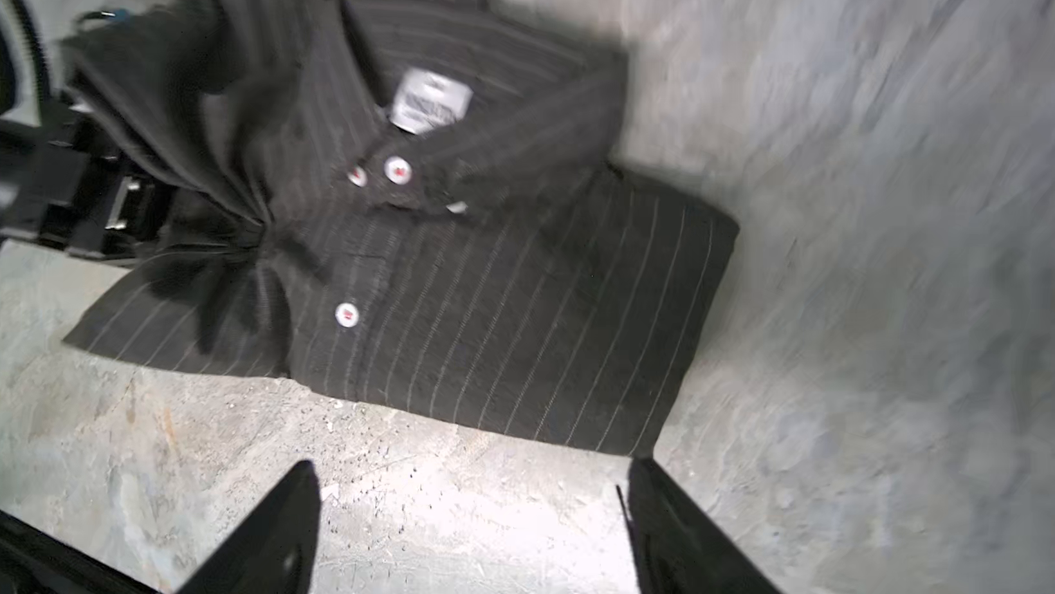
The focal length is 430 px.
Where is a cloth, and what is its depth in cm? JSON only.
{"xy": [451, 272], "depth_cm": 20.0}
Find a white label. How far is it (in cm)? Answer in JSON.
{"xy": [430, 98], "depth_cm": 22.7}
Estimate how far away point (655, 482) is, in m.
0.09
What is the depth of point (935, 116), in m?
0.17
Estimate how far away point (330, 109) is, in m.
0.24
